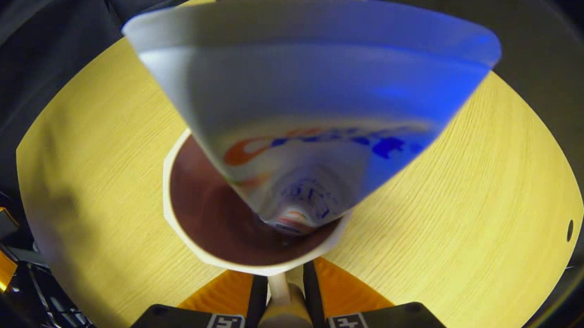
Next, the distance between the spot at column 176, row 133 and the spot at column 155, row 213. Report lengths in centimetres. Tell me briefly.
=> Somewhere around 10.5 centimeters.
The spot at column 155, row 213 nearer to the lens than the spot at column 112, row 51?
=> Yes.
Determine whether the spot at column 393, row 234 is located at a distance greater than 10 centimeters from the camera.
=> Yes.
Looking at this photo, what's the depth of the spot at column 173, row 269 in centimetres? Answer in a sentence.
=> It's roughly 18.4 centimeters from the lens.
Need depth of the spot at column 150, row 264 from the camera. Report lengths in centimetres. Tell me briefly.
=> Maybe 18.9 centimeters.
